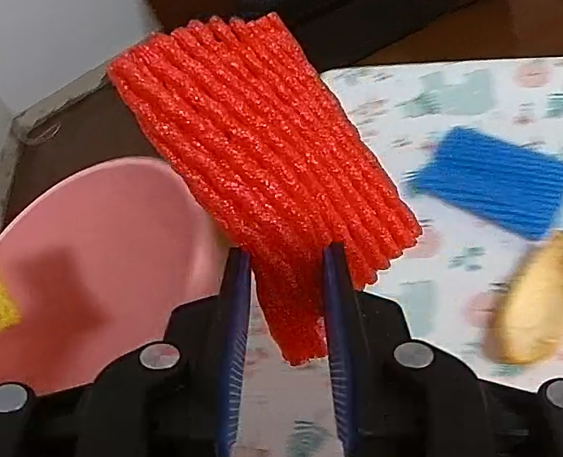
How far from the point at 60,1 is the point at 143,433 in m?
1.896

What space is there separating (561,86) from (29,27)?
1.848 metres

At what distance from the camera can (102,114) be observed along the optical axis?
1667 mm

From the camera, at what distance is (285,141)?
12.6 cm

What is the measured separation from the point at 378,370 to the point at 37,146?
6.295 ft

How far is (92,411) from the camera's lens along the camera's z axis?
2.77 inches

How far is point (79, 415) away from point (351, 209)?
8.4cm

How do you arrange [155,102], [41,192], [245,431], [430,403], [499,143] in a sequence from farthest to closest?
[41,192] → [499,143] → [245,431] → [155,102] → [430,403]

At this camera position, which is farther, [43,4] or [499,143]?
[43,4]

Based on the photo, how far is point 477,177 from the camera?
272mm

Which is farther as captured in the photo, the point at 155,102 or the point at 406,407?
the point at 155,102

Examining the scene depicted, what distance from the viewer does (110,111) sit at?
166.5 centimetres

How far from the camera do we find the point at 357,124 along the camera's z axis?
1.144 feet

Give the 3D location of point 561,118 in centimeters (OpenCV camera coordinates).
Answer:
(17.9, -6.3, 27.9)

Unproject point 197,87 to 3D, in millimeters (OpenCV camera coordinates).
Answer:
(-21, -35, 120)

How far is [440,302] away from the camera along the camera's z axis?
0.813 feet

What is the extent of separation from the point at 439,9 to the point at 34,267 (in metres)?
1.181

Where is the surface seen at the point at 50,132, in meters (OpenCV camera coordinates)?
(-0.888, -0.336, 1.752)

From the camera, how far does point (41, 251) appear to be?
0.397 metres

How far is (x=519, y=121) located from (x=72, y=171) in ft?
4.779

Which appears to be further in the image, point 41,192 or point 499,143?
point 41,192

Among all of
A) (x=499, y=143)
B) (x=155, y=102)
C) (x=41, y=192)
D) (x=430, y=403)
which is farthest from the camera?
(x=41, y=192)

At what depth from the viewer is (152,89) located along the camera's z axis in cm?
11.6
